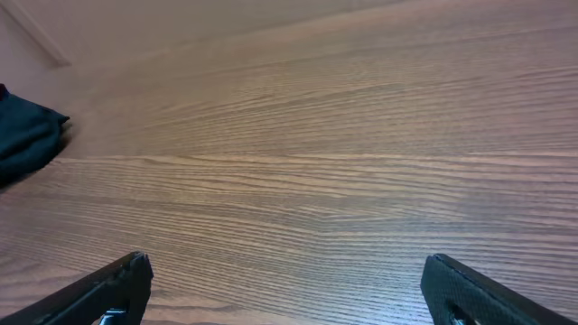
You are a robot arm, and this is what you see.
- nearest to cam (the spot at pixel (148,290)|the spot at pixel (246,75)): the spot at pixel (148,290)
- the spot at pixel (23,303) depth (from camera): 29.4 cm
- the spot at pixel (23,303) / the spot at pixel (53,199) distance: 15.8 cm
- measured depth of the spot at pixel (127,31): 72.5 cm
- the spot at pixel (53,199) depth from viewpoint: 40.8 cm
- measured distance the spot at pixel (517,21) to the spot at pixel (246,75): 39.2 cm
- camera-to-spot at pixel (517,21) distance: 38.1 cm
